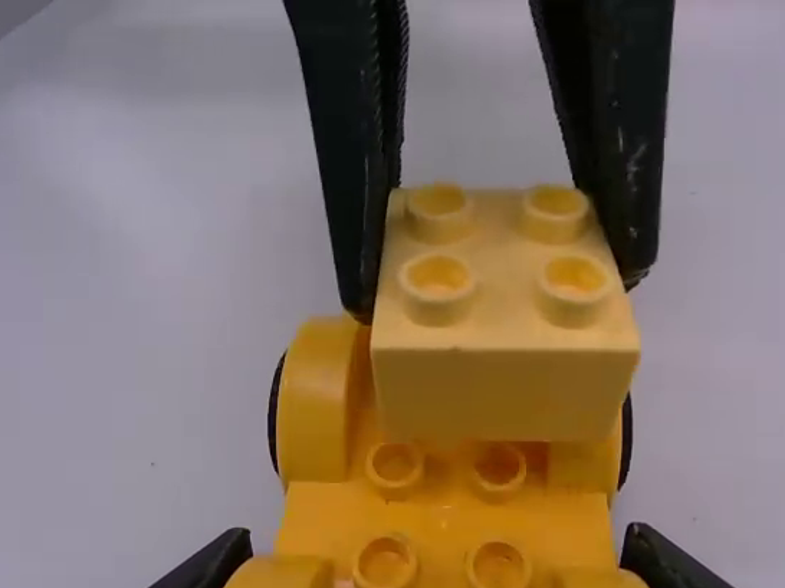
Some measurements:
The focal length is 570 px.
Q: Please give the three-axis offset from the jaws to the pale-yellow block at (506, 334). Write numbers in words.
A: Zero inches to the right, then two inches up, then zero inches back.
